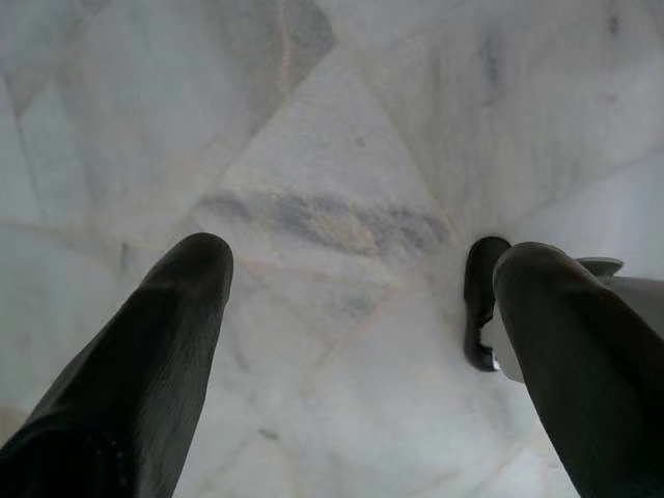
Is the surface at (514, 271) farther from the camera than the surface at (486, 259)?
Nope.
Guess how far the surface at (305, 378) is from the lens. [centimetres] Roughly is fine. Spell it out.
Sixty-six centimetres.
How big is the depth gap between the surface at (414, 238) and the surface at (522, 359) (centimetres)? Roughly is fine. Spell it out.
Fifty-three centimetres.
The surface at (238, 103): more than 90 centimetres from the lens or not?
Nope.
How much distance lies between the surface at (486, 259) and the surface at (305, 378), point to point (centimetres)? Roughly is fine. Spell it out.
Thirty-two centimetres.
Need depth of the surface at (221, 269) from the camera. [centimetres] Roughly is fine. Spell it out.
Ten centimetres.
